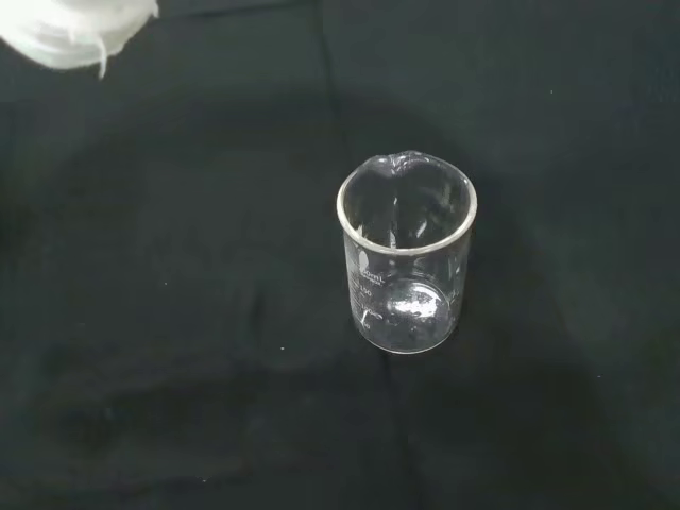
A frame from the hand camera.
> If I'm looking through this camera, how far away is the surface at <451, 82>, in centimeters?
50.8 cm
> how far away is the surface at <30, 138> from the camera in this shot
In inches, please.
19.4 in
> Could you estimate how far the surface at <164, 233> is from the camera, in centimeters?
43.3 cm
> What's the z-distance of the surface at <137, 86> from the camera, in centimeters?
52.2 cm
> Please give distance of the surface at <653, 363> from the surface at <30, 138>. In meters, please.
0.452 m
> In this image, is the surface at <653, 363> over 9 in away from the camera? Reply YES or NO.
YES
